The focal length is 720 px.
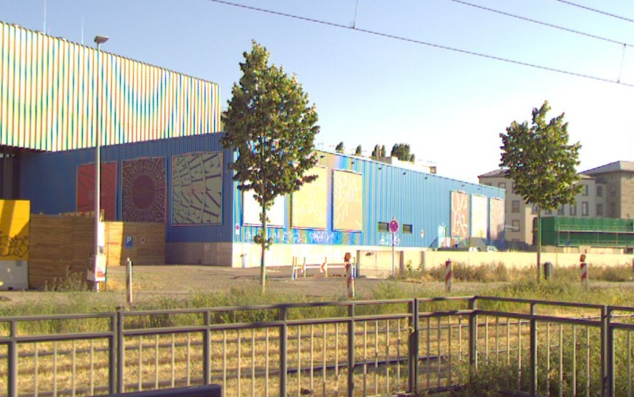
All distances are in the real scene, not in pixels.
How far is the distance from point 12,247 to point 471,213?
59.3 metres

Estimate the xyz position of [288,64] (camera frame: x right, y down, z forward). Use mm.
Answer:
(-703, -3027, 17079)

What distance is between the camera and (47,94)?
5593 cm

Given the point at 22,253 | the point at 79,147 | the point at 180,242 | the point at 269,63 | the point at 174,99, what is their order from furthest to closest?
the point at 174,99 > the point at 79,147 > the point at 180,242 > the point at 22,253 > the point at 269,63

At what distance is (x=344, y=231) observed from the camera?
55.5 m

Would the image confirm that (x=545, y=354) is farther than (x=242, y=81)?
No

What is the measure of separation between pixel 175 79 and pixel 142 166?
853 inches

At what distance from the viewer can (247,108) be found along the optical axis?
17.7 meters

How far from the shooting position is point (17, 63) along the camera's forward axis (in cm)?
5379

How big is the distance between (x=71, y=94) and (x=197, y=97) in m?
15.3

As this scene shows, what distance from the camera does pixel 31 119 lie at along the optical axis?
179 ft

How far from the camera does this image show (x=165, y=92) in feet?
220

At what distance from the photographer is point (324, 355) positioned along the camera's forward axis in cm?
963

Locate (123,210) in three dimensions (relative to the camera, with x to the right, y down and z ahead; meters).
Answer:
(-13.53, 0.80, 49.24)

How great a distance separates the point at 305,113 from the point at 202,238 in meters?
29.4

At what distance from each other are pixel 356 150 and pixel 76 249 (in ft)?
114

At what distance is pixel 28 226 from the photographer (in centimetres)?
2470

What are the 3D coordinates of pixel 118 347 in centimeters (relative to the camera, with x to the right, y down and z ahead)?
(-286, 205, 1010)

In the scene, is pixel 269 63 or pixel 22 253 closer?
pixel 269 63

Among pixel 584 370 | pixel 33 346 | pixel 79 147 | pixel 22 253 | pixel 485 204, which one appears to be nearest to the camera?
pixel 584 370

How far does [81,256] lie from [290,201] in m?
25.5

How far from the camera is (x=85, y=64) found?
58.8m

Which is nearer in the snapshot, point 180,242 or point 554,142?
point 554,142
